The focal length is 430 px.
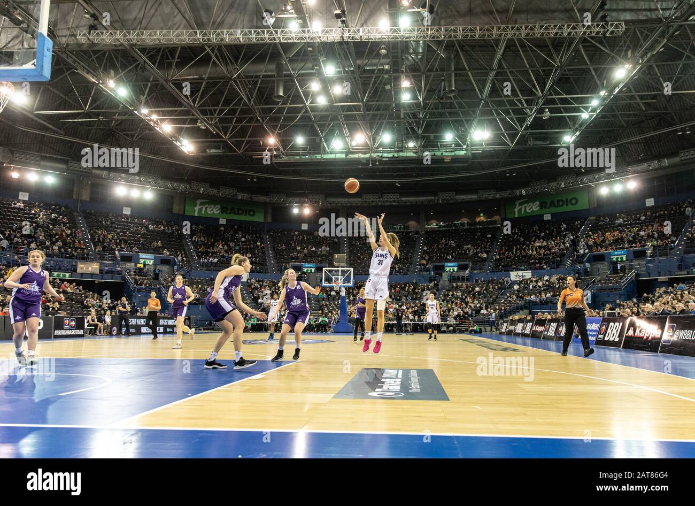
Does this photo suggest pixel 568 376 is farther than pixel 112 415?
Yes

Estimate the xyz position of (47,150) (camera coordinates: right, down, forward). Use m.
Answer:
(-23.36, -8.02, 33.59)

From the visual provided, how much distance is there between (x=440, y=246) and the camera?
4444 cm

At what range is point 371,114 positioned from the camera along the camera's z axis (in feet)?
86.6

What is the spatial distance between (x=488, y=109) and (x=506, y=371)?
66.9 feet

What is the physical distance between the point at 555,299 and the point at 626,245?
25.6ft

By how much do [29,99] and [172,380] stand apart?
27885mm

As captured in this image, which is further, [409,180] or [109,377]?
[409,180]

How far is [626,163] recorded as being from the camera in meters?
35.7

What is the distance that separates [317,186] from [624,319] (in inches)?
1345

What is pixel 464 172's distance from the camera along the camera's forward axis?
39281mm

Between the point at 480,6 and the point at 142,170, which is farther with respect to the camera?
the point at 142,170

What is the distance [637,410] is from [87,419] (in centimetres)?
486

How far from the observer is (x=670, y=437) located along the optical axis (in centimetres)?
303

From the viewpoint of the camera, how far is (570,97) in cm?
2245

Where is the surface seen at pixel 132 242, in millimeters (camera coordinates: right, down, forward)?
(-18397, -893, 36938)

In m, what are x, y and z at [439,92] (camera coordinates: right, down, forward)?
(5.09, -8.91, 23.91)

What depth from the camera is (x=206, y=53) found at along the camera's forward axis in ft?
70.4

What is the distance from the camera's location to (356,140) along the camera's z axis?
2809 centimetres

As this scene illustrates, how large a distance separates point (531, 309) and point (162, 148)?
32.3m

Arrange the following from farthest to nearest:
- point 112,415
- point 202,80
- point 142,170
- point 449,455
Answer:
point 142,170 → point 202,80 → point 112,415 → point 449,455

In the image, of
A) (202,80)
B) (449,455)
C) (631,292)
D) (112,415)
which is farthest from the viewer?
(631,292)

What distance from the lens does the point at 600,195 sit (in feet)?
126
